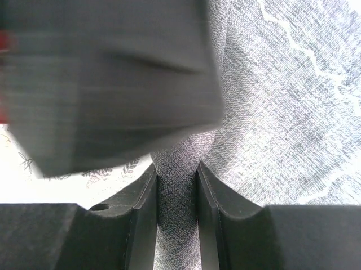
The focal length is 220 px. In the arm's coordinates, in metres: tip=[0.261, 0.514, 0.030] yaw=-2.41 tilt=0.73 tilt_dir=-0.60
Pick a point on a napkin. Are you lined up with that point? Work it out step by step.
Napkin: at (282, 112)
Spot straight below the gripper: (178, 166)
Gap right in the picture: about 0.067 m
Gap up in the picture: about 0.035 m
Picture right, in the arm's axes = (cos(yaw), sin(yaw)) = (cos(-2.41), sin(-2.41)) = (-0.744, -0.668)
Picture up, in the arm's axes = (-sin(yaw), cos(yaw)) = (0.668, -0.744)
Move = gap right * picture right + gap up * picture up = 0.067 * (-0.744, -0.668) + 0.035 * (0.668, -0.744) = (-0.026, -0.071) m
Goal = tip + move = (0.261, 0.514) + (-0.026, -0.071) = (0.235, 0.443) m
Length of the move = sqrt((-0.026)^2 + (-0.071)^2) = 0.076 m
Lined up (within 0.02 m)? 0.076 >= 0.02, so no
